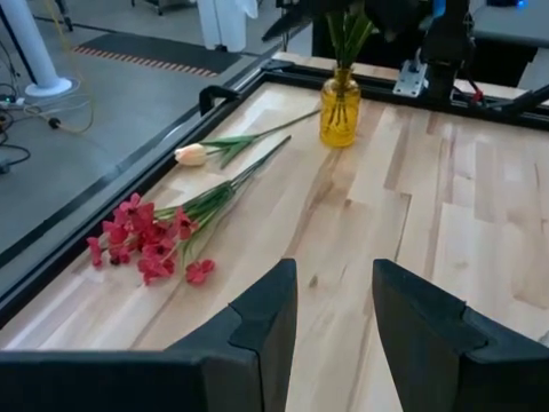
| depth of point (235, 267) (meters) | 0.44 |
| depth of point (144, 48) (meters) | 3.37 |
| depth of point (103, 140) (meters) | 2.27 |
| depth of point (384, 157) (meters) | 0.60 |
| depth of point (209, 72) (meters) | 2.99 |
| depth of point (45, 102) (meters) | 2.65 |
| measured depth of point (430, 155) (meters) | 0.60 |
